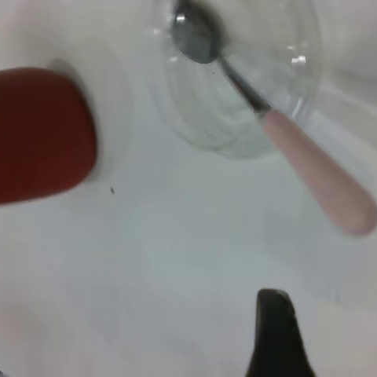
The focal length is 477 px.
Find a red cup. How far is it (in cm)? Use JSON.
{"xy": [15, 133], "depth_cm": 29.0}
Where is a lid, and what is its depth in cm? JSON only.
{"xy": [245, 72], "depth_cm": 21.5}
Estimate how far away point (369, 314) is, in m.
0.21
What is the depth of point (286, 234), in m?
0.23
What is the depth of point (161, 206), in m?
0.30
